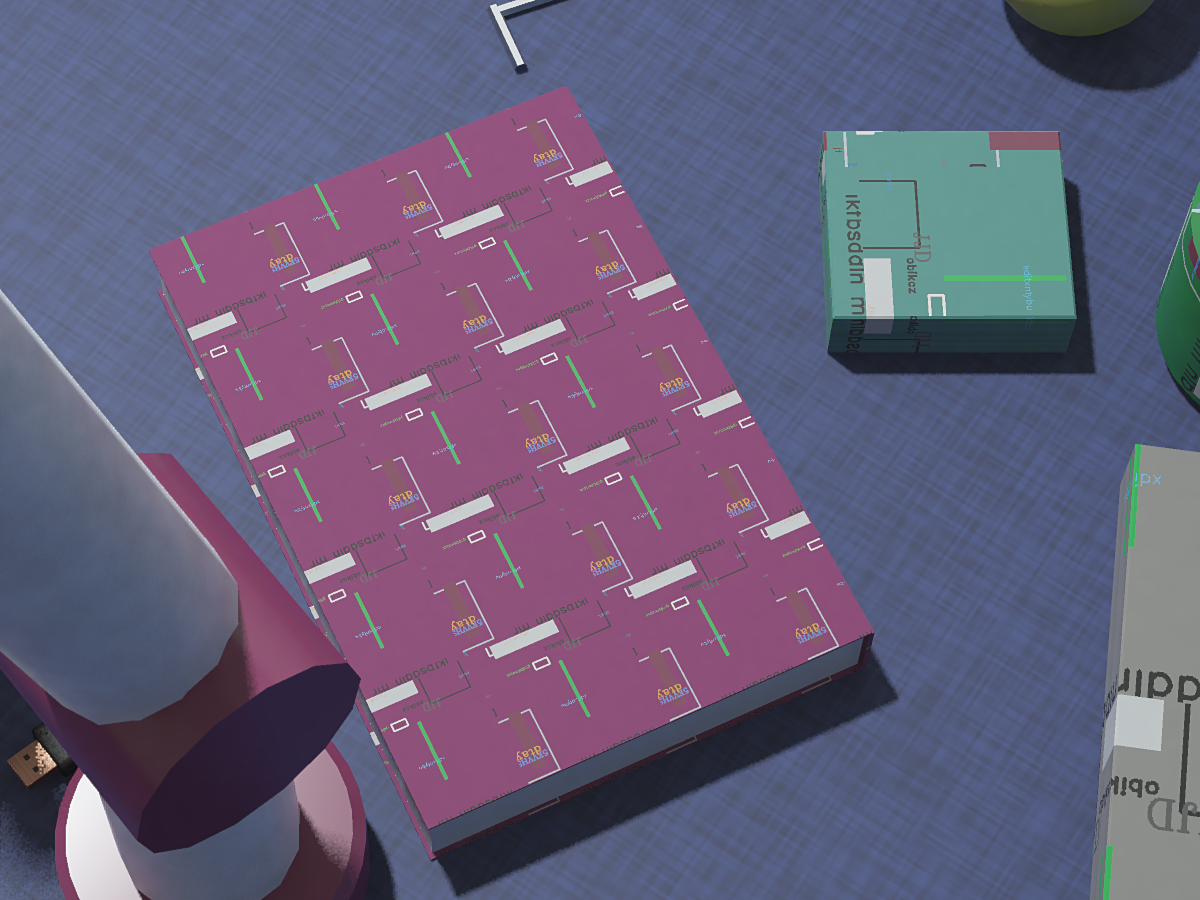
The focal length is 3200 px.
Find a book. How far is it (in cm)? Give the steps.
Position in the image: (507, 468)
Endpoints: (372, 162), (658, 758)
Apparent size = √((658 - 372)² + (758 - 162)²) = 661 px
Physical size ≈ 23.6 cm
Depth = focal length × physical size / apparent size = 3200 × 23.6 / 661 = 114.3 cm
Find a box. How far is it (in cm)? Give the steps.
Position in the image: (945, 242)
Endpoints: (822, 242), (1069, 240)
Apparent size = √((1069 - 822)² + (242 - 240)²) = 247 px
Physical size ≈ 8.7 cm
Depth = focal length × physical size / apparent size = 3200 × 8.7 / 247 = 112.7 cm
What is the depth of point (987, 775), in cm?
106.0
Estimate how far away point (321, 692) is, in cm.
86.6
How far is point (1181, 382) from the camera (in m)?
1.119
